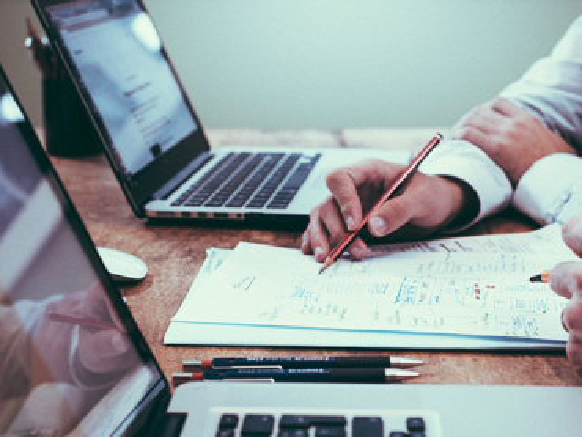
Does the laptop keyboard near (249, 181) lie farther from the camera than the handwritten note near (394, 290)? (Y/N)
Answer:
Y
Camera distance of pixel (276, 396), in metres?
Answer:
0.366 m
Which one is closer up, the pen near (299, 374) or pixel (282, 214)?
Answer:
the pen near (299, 374)
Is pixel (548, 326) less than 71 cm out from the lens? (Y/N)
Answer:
Y
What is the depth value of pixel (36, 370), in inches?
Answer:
12.7 in
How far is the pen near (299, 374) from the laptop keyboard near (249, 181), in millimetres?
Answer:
297 mm
